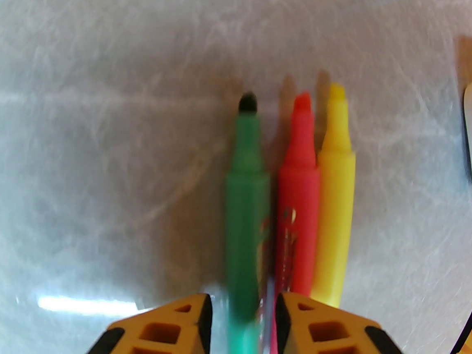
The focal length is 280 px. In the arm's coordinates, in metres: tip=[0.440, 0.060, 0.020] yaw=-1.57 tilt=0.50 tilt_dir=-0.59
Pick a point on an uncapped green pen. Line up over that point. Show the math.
Uncapped green pen: at (246, 197)
Going straight down, the gripper lands at: (244, 296)
Offset right in the image ~ 0.000 m
Offset up in the image ~ 0.037 m
Image right, in the arm's axes = (cos(yaw), sin(yaw)) = (cos(-1.57), sin(-1.57)) = (0.001, -1.000)
Image up, in the arm's axes = (-sin(yaw), cos(yaw)) = (1.000, 0.001)
Move = offset right * image right + offset up * image up = 0.000 * (0.001, -1.000) + 0.037 * (1.000, 0.001) = (0.037, 0.000) m
New position = tip + move = (0.440, 0.060) + (0.037, 0.000) = (0.477, 0.060) m
Length of the move = sqrt(0.037**2 + 0.000**2) = 0.037 m
Lined up already (within 0.02 m)? 0.037 >= 0.02, so no
